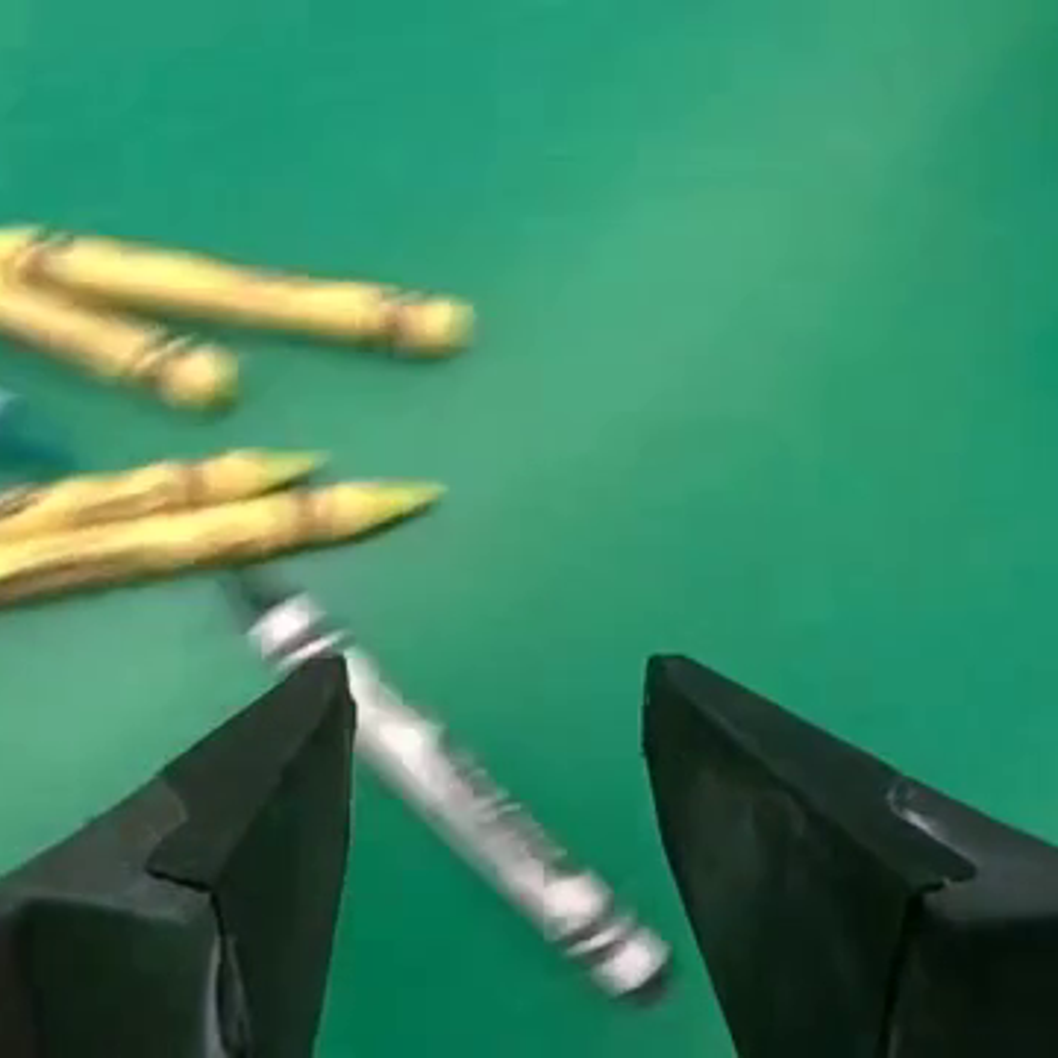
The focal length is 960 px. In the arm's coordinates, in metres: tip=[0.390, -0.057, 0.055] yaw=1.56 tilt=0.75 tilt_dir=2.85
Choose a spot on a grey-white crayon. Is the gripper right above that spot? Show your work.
Grey-white crayon: at (459, 794)
Spot straight below the gripper: (401, 759)
Gap right in the picture ≈ 0.010 m
Gap up in the picture ≈ -0.006 m
Picture right, in the arm's axes = (cos(yaw), sin(yaw)) = (cos(1.56), sin(1.56)) = (0.011, 1.000)
Picture up, in the arm's axes = (-sin(yaw), cos(yaw)) = (-1.000, 0.011)
Move = gap right × picture right + gap up × picture up = 0.010 × (0.011, 1.000) + (-0.006) × (-1.000, 0.011) = (0.006, 0.010) m
Target = tip + move = (0.390, -0.057) + (0.006, 0.010) = (0.396, -0.047) m
Length of the move = √(0.006² + 0.010²) = 0.012 m
Lined up (within 0.02 m)? 0.012 < 0.02, so yes
